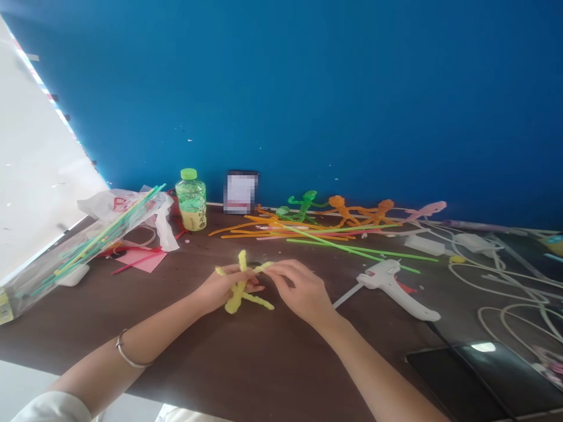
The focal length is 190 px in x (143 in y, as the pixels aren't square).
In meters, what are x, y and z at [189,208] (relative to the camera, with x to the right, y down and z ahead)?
(-0.185, -0.008, 0.357)

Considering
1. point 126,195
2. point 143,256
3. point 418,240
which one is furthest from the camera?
point 418,240

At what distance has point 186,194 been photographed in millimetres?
328

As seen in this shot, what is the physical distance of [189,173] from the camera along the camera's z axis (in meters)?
0.31

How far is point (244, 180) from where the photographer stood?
46.4 cm

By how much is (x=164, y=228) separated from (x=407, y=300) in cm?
45.6

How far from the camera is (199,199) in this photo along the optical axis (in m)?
0.35

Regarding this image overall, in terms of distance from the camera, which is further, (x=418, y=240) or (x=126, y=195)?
(x=418, y=240)

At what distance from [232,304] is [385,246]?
40.1 centimetres

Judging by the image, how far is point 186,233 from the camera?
41.9cm

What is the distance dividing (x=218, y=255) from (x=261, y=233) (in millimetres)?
130

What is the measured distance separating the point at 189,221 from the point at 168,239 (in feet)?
0.27

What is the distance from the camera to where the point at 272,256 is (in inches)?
17.33

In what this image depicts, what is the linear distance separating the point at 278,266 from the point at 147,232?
0.33m

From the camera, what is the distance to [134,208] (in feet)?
1.11

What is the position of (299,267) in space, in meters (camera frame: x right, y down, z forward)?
(0.022, 0.108, 0.300)

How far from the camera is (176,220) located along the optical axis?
1.415 ft

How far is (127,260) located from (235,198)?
31.8cm

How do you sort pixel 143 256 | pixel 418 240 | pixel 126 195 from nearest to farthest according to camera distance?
1. pixel 143 256
2. pixel 126 195
3. pixel 418 240

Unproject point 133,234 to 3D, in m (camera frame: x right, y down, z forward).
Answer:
(-0.353, 0.080, 0.371)

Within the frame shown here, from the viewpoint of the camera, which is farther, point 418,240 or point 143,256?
point 418,240

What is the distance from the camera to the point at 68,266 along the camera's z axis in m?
0.24
